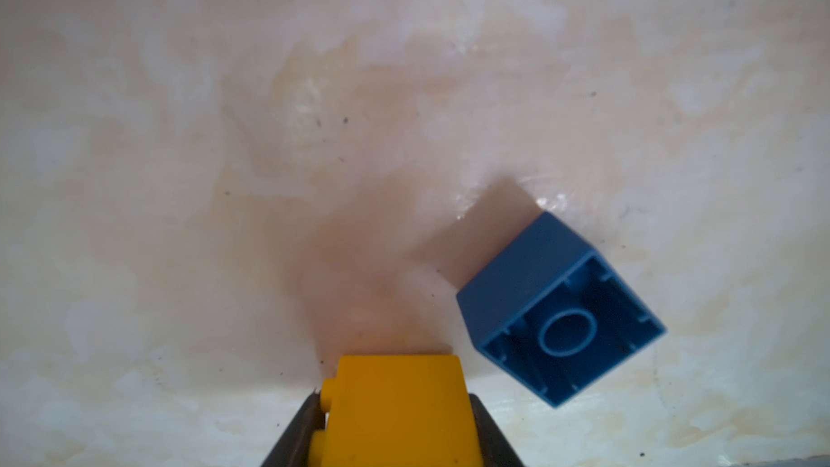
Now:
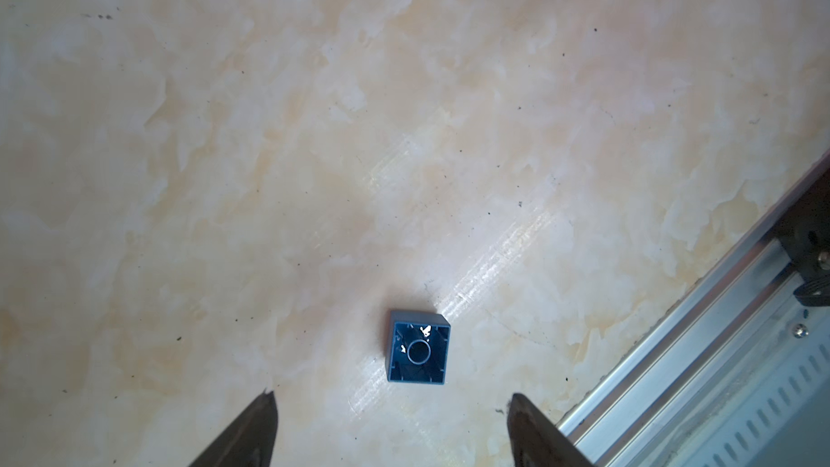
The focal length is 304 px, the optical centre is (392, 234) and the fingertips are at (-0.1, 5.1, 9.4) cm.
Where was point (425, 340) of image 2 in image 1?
[590, 314]
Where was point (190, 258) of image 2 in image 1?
out of view
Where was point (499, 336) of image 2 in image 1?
[634, 364]
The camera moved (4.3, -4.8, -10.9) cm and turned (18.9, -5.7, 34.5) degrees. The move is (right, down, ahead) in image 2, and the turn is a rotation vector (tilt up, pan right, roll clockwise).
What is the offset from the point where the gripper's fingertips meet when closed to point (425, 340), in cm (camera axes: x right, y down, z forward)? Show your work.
In image 1: (590, 314)
Lens distortion: small
Without the rotation = (590, 314) rotated by (-18.9, 5.7, -34.5) degrees = (698, 272)
Parallax in x = 698 - 425 = 273 px
Pixels from centre = 698 - 392 = 306 px
Depth = (focal length * move right - pixels from centre * move ahead) / parallax = (304 * 4.3 - 306 * (-10.9)) / 273 = (1307.2 - (-3335.4)) / 273 = 4642.6 / 273 = 17.0 cm
Right of the camera ~ 1.8 cm
Down from the camera ~ 5.6 cm
Offset = (right, down, depth) - fingertips = (1.8, 5.6, 17.0) - (-0.1, 5.1, 9.4) = (1.9, 0.5, 7.6) cm
Between the fingers? no
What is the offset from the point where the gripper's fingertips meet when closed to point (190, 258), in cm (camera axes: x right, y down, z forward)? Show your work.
In image 1: out of view, so can't triangulate
Depth by eye ~ 17.1 cm
Right of the camera = (x - centre x) * depth / focal length = (190 - 392) * 17.1 / 304 = -11.4 cm
Down from the camera = (y - centre y) * depth / focal length = (258 - 234) * 17.1 / 304 = 1.4 cm
Offset = (right, down, depth) - fingertips = (-11.4, 1.4, 17.1) - (-0.1, 5.1, 9.4) = (-11.3, -3.7, 7.7) cm
Between the fingers? no
